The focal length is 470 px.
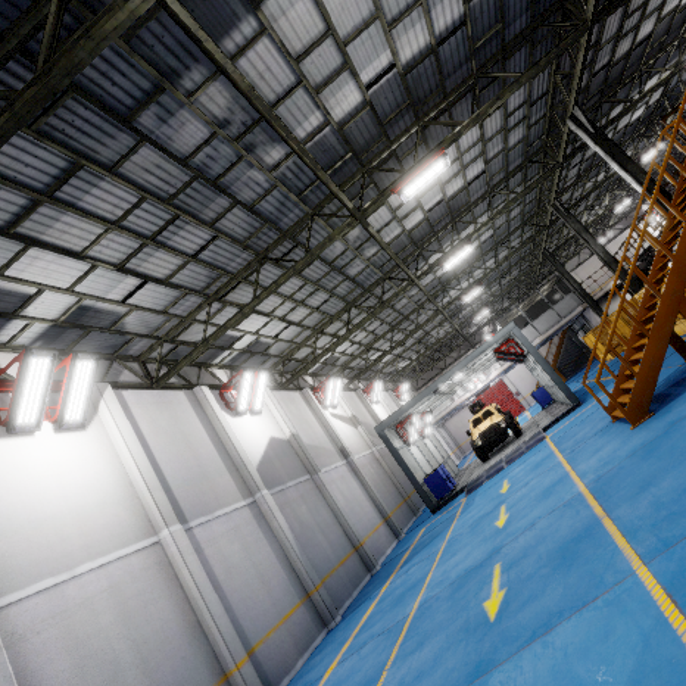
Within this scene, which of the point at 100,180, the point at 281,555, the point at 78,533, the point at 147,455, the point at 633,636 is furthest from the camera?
the point at 281,555

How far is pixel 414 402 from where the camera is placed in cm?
2151

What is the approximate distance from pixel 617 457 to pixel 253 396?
40.2 ft

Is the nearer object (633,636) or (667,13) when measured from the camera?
(633,636)

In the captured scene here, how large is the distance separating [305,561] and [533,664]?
1053 centimetres

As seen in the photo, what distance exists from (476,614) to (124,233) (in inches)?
366

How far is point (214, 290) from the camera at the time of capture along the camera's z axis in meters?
13.7

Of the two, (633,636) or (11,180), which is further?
(11,180)

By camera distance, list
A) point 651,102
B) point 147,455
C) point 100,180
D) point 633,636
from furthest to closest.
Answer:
1. point 651,102
2. point 147,455
3. point 100,180
4. point 633,636

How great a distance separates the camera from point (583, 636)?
4231 mm

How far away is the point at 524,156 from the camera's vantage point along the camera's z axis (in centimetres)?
1803

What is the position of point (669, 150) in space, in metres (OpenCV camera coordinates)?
(7.40, -4.35, 9.73)

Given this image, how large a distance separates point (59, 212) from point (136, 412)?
577cm

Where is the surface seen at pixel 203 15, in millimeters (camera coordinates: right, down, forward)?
(-2093, -5008, 7117)

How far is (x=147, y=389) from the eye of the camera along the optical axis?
13852 mm

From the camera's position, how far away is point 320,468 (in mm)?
19274

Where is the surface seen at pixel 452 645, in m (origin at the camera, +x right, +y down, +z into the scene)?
(1.45, 3.90, 6.25)

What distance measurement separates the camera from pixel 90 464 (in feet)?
35.1

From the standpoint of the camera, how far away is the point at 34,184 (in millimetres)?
8099

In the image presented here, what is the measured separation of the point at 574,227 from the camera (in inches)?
834

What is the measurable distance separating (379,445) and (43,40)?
2413 cm

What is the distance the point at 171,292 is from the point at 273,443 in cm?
719

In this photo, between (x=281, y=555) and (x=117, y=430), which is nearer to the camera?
(x=117, y=430)
